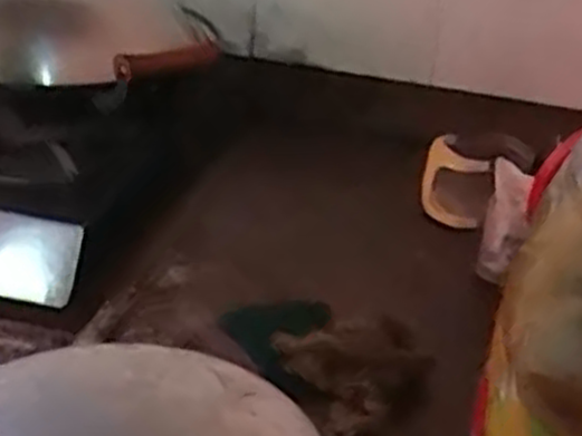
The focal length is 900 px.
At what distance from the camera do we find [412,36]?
1.345m

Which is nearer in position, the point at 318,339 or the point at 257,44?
the point at 318,339

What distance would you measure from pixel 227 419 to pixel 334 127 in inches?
26.49

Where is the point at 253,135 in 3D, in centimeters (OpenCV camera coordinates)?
(-5.4, -11.8, 129.3)

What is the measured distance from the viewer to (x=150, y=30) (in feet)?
3.367

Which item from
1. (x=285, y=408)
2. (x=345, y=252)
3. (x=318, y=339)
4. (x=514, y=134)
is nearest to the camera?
(x=285, y=408)

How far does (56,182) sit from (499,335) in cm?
65.0

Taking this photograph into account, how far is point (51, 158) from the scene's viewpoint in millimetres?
1044

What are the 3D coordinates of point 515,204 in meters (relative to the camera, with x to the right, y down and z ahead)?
(0.212, -0.013, 0.840)

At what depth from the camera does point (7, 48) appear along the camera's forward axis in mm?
989

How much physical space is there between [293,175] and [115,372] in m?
0.641

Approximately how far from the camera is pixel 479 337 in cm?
103.1

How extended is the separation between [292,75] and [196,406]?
0.705m

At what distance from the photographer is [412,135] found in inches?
46.10

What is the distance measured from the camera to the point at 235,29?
1.286 m

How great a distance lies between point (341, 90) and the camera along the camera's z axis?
4.061ft

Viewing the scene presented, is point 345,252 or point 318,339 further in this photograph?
point 345,252

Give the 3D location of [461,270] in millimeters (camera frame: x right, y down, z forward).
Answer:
(205, 63, 1067)

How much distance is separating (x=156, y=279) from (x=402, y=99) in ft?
1.597

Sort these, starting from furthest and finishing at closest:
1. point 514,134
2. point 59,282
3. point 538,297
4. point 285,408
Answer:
point 514,134, point 59,282, point 285,408, point 538,297

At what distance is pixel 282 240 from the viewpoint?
1.248m

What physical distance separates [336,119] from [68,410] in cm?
71.4

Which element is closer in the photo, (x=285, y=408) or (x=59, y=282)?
(x=285, y=408)
